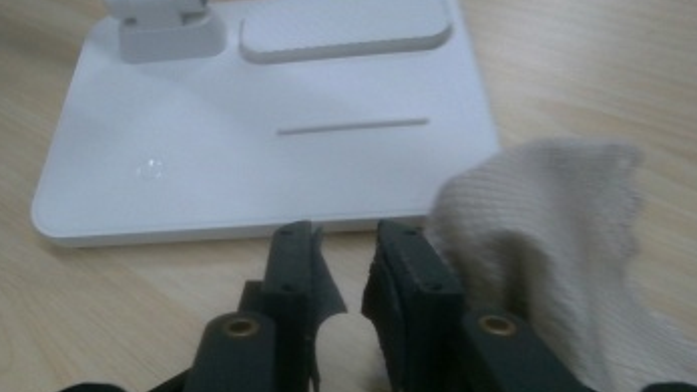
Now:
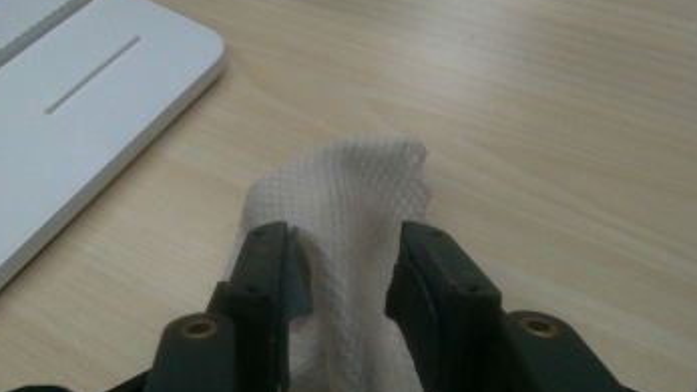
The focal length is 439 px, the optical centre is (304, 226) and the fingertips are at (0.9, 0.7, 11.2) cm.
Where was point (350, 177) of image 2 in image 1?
[554, 180]
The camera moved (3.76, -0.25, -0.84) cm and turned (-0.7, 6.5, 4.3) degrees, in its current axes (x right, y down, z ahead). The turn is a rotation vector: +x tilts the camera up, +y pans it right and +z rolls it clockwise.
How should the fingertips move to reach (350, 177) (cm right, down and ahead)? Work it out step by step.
Same point in image 1: (554, 180)
Lens distortion: small
With the camera's turn undone = (554, 180) rotated by (0.7, -6.5, -4.3) degrees = (488, 161)
Shift in x = 488 − 350 = 138 px
Pixels from centre = 488 − 304 = 184 px
Depth = (focal length × move right − pixels from centre × move ahead) / shift = (439 × 3.76 − 184 × (-0.84)) / 138 = (1650.64 − (-154.56)) / 138 = 1805.2 / 138 = 13.1 cm
Right of the camera = (x − centre x) × depth / focal length = (350 − 304) × 13.1 / 439 = 1.4 cm
Down from the camera = (y − centre y) × depth / focal length = (177 − 226) × 13.1 / 439 = -1.5 cm
From the fingertips = (right, down, depth) − fingertips = (1.4, -1.5, 13.1) − (0.9, 0.7, 11.2) = (0.5, -2.2, 1.9) cm
Between the fingers? no
